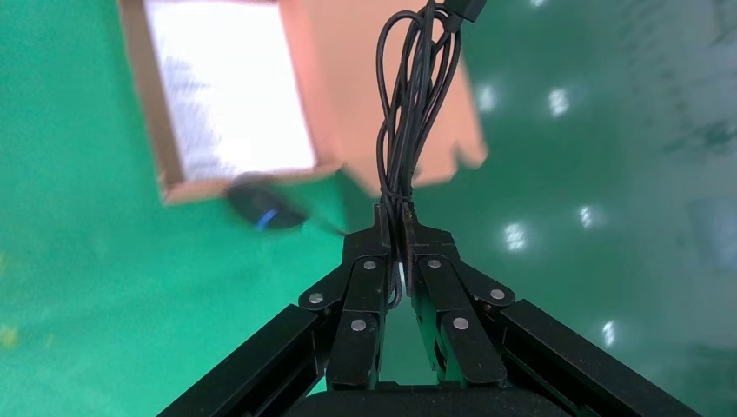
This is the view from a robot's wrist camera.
What is the real-world size of the mouse at its longest?
=> Estimated 0.074m.
How far off is the mouse from whoever took this picture?
=> 0.393m or so.
How much is the width of the mouse?
=> Maybe 0.048m.
If I'm looking through this camera, how far away is the box?
=> It's 0.350m away.
